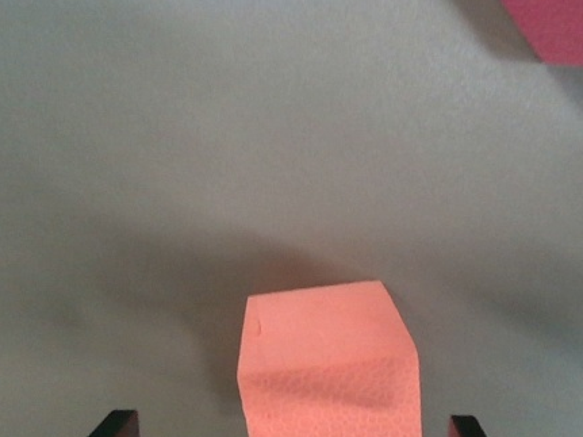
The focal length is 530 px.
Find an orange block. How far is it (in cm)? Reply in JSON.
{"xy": [328, 375], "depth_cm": 16.4}
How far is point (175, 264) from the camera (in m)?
0.216
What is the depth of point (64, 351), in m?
0.224
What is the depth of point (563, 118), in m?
0.211
